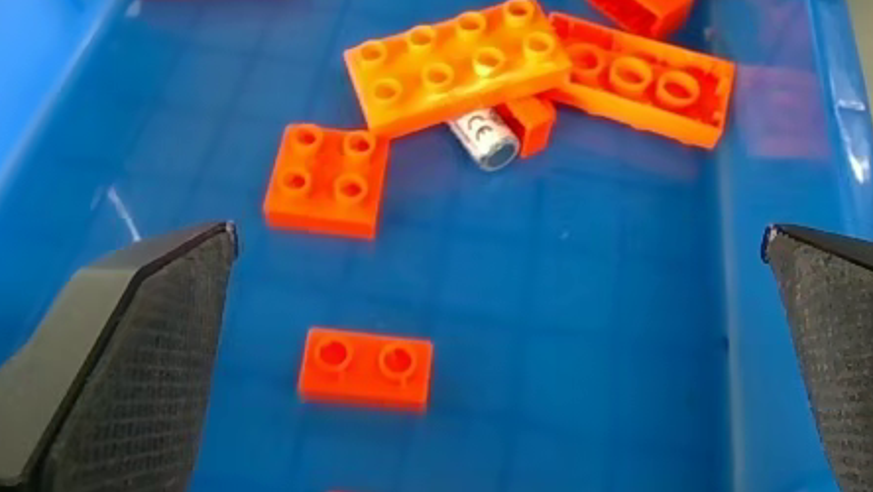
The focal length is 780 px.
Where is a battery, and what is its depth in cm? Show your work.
Pixel: (482, 138)
Endpoints: (470, 115), (505, 164)
Size in the image = sqrt((505 - 470)^2 + (164 - 115)^2) = 60 px
True size ≈ 1.8 cm
Distance = focal length * true size / size in the image = 780 * 1.8 / 60 = 23.4 cm
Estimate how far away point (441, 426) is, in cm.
18.2
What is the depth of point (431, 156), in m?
0.228
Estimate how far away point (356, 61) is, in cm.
22.9
